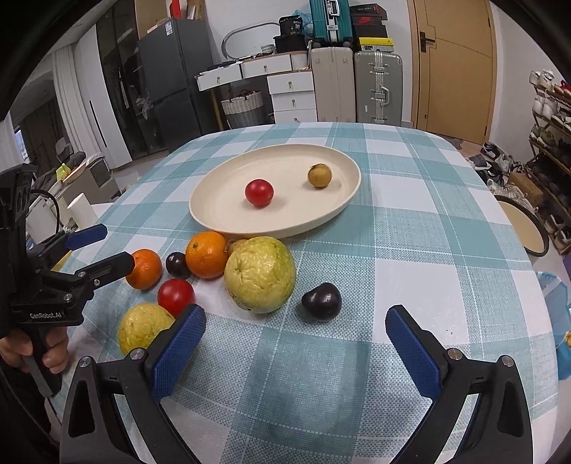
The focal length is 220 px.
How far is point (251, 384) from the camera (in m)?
0.122
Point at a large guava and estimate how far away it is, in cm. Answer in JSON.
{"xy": [261, 274], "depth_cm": 13.1}
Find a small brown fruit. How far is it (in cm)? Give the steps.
Pixel: (319, 175)
Edges: (311, 185), (327, 166)
Apparent size = √((327 − 311)² + (185 − 166)²) = 25 px
Actual size ≈ 3.0 cm
Depth = focal length × actual size / apparent size = 220 × 3.0 / 25 = 26.4 cm
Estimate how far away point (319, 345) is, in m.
0.138
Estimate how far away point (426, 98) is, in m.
2.020
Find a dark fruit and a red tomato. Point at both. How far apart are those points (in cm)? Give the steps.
Dark fruit: pixel (322, 301), depth ≈ 13.8 cm
Red tomato: pixel (259, 192), depth ≈ 23.5 cm
Offset across the image ≈ 11.1 cm
Depth offset = 23.5 − 13.8 = 9.7 cm
Total distance = √(offset across the image² + depth offset²) = √(11.1² + 9.7²) = 14.7 cm
